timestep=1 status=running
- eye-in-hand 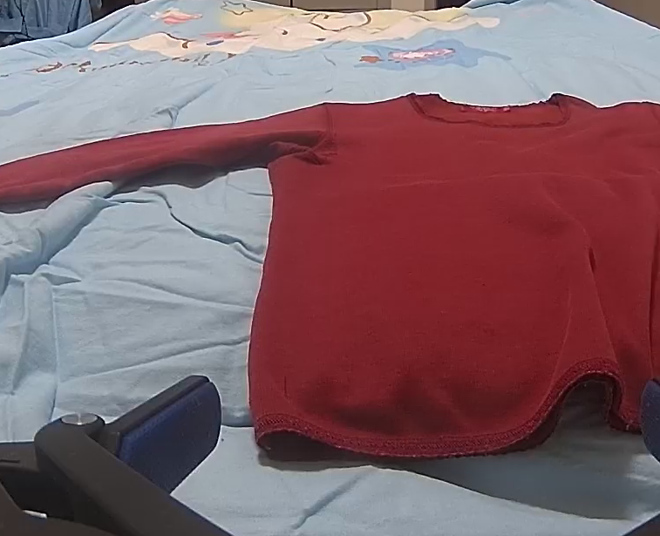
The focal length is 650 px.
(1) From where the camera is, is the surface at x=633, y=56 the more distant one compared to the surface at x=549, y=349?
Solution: yes
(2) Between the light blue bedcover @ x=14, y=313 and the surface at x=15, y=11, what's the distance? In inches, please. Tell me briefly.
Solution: roughly 121.4 inches
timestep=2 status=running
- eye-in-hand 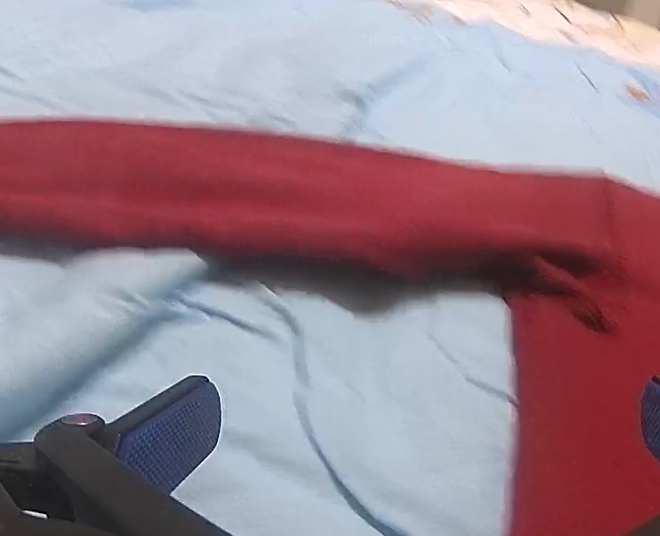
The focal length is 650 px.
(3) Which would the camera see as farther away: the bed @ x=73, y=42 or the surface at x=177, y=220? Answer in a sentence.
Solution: The bed @ x=73, y=42 is deeper.
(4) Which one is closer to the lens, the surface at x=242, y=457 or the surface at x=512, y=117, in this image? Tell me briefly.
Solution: Closer: the surface at x=242, y=457
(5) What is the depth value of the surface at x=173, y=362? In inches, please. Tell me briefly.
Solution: Looks like 7.9 inches.
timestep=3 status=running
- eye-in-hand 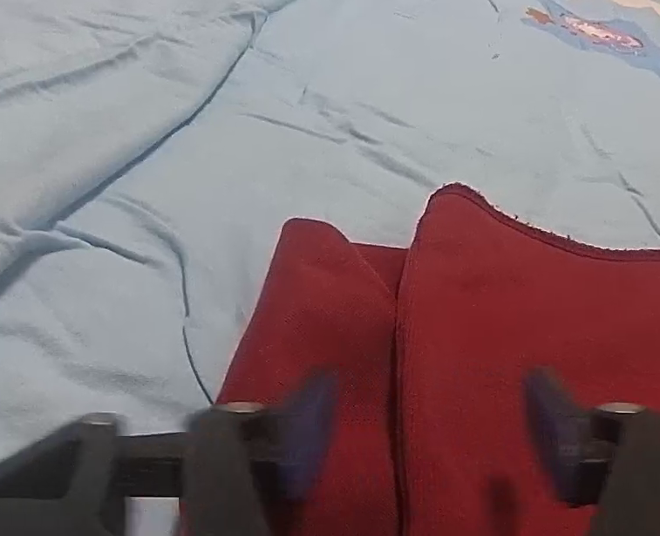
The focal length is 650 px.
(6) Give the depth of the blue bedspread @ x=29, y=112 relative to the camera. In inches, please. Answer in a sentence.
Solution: That's 11.1 inches.
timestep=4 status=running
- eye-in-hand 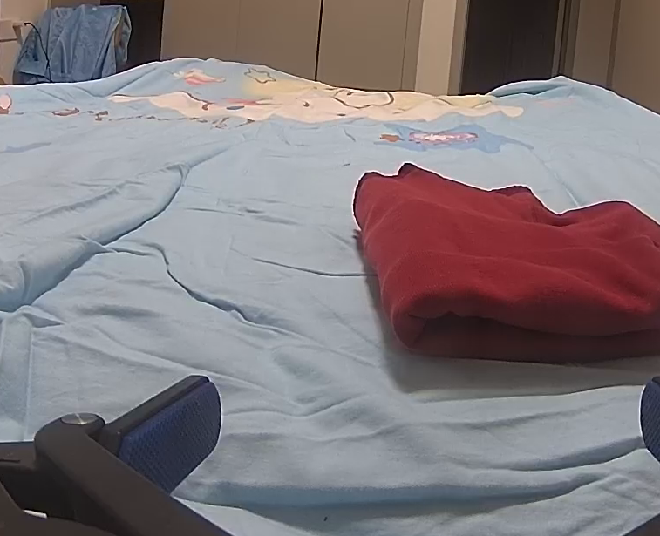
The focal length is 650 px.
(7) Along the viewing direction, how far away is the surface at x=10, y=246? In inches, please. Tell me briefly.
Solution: Roughly 17.1 inches from the viewpoint.
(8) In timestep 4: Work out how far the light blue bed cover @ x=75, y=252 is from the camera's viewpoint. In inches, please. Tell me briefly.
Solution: Close to 17.2 inches.
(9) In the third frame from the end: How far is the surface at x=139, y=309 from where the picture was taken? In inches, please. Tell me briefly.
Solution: Roughly 8.0 inches from the viewpoint.
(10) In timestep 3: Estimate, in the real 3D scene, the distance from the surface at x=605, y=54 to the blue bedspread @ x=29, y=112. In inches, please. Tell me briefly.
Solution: Somewhere around 25.9 inches.
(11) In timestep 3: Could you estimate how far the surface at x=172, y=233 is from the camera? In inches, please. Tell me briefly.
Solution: Approximately 10.2 inches.
